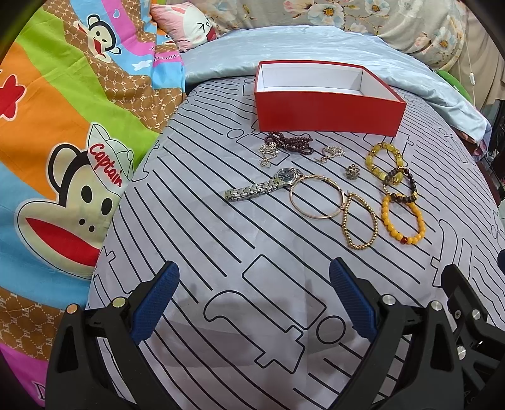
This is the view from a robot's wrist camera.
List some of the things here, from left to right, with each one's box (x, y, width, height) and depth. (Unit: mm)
1. silver wristwatch: [224, 168, 79, 33]; 216 mm
2. red box: [254, 60, 152, 77]; 219 mm
3. gold earring: [259, 142, 20, 25]; 250 mm
4. dark brown bead bracelet: [265, 132, 49, 23]; 247 mm
5. gold earring: [311, 146, 33, 17]; 237 mm
6. round beaded ring: [346, 164, 14, 16]; 205 mm
7. round beaded ring: [365, 143, 39, 42]; 208 mm
8. round beaded ring: [382, 195, 44, 49]; 156 mm
9. round beaded ring: [383, 167, 35, 36]; 178 mm

